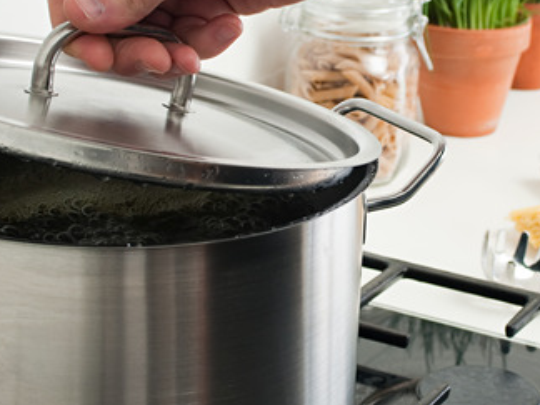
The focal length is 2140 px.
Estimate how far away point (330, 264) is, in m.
0.994
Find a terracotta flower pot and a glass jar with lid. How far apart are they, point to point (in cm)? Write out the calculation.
Terracotta flower pot: at (469, 77), depth: about 159.3 cm
Glass jar with lid: at (360, 54), depth: about 148.8 cm
Difference across the image: about 8.2 cm
Depth difference = 159.3 - 148.8 = 10.5 cm
Total distance = sqrt(difference across the image^2 + depth difference^2) = sqrt(8.2^2 + 10.5^2) = 13.3 cm
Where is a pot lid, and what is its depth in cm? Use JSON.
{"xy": [102, 109], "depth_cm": 102.5}
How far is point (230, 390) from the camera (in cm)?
96.7
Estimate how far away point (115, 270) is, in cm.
93.8
